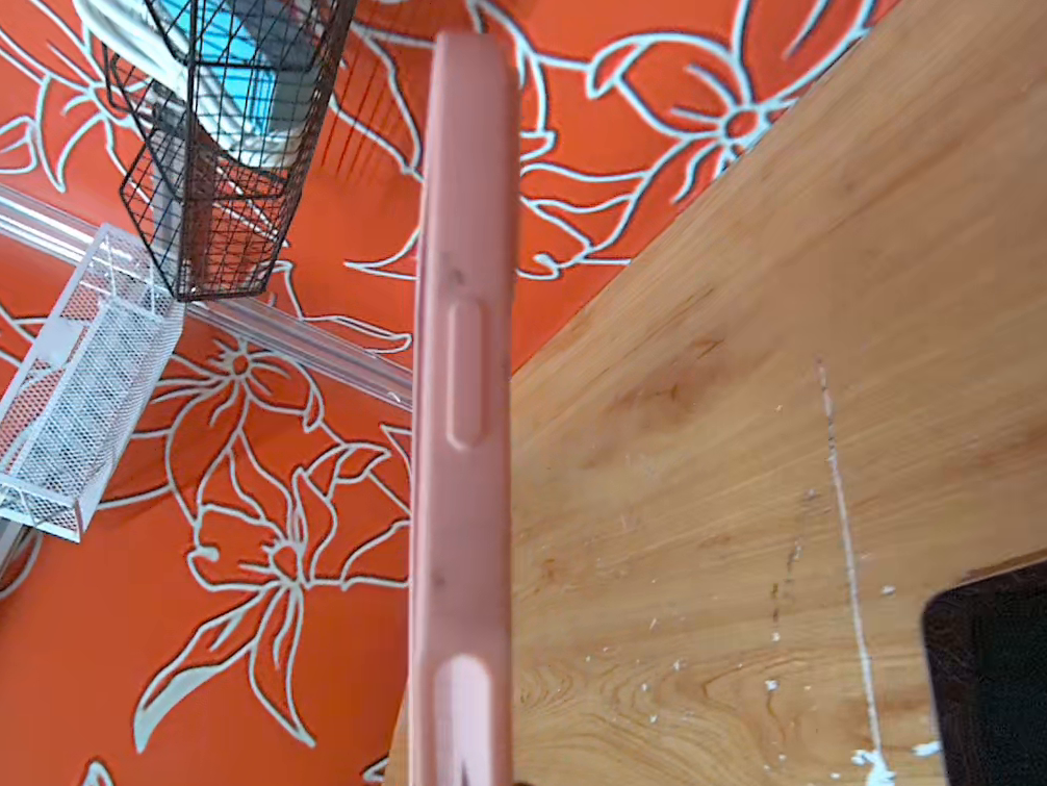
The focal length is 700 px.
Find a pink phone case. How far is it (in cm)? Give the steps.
Position in the image: (457, 690)
Opposite edges: (411, 549), (510, 549)
Span in pixels = 510 - 411 = 99 px
Real span ~ 1.0 cm
Depth = focal length * real span / span in pixels = 700 * 1.0 / 99 = 7.1 cm
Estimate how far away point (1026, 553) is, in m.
0.217
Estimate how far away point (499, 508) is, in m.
0.075
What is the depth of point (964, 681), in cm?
21.2
